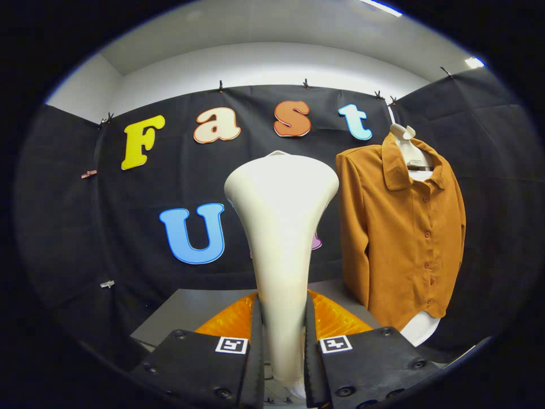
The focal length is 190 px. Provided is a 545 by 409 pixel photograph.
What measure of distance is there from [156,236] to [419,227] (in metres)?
1.090

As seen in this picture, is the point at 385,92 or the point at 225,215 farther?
the point at 385,92

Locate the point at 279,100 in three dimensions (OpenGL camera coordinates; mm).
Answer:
(30, 713, -946)

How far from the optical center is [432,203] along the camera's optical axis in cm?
36.2

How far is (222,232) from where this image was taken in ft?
2.932

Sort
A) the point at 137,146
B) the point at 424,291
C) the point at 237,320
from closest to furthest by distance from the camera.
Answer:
the point at 237,320, the point at 424,291, the point at 137,146

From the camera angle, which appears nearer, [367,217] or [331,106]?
[367,217]

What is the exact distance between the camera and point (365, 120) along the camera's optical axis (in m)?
1.062

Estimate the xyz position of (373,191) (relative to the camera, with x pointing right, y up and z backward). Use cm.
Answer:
(22.5, 3.5, -37.2)

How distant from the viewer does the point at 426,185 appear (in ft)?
1.141

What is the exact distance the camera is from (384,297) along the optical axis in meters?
0.337

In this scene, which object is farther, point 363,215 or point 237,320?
point 363,215

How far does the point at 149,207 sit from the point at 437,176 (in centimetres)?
118.8

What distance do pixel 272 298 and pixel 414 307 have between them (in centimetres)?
53.6

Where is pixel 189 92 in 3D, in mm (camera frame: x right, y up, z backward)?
(-513, 779, -848)

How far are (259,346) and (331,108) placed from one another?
4.248ft

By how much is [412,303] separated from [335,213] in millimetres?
701

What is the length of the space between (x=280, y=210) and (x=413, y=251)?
442 mm

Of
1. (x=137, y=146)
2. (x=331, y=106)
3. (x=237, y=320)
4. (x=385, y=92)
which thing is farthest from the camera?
(x=385, y=92)

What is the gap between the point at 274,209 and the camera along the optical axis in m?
0.120

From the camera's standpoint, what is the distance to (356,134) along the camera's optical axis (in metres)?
1.028

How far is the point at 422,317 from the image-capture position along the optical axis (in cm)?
30.8

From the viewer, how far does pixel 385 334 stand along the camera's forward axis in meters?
0.052
